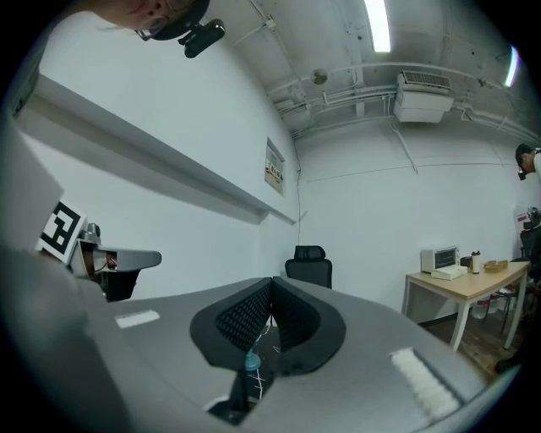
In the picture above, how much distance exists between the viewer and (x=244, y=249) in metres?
0.99

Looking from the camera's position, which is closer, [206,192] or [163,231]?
[163,231]

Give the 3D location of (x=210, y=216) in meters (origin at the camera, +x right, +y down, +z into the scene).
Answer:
(-0.380, 0.013, 0.739)

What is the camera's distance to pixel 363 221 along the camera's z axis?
1.36 metres

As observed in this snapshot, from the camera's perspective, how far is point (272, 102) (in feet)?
4.82

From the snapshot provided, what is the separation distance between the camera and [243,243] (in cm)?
98.4

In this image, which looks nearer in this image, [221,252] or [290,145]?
[221,252]

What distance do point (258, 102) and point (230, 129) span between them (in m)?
0.74

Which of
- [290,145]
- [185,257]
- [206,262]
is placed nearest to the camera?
[185,257]

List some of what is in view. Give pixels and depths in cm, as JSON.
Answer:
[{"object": "office chair", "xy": [309, 264], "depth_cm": 121.6}]

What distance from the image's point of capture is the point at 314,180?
5.899 ft

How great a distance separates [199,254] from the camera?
64.0cm

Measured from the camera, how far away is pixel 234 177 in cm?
74.0

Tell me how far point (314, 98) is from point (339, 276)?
2.36 metres

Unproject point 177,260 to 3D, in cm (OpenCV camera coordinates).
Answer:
(-46.5, 22.4, 52.9)

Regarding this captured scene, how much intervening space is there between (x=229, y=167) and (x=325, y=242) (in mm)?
1395

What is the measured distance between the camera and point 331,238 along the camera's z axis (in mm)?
1505

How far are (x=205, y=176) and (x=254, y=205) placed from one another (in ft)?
1.73
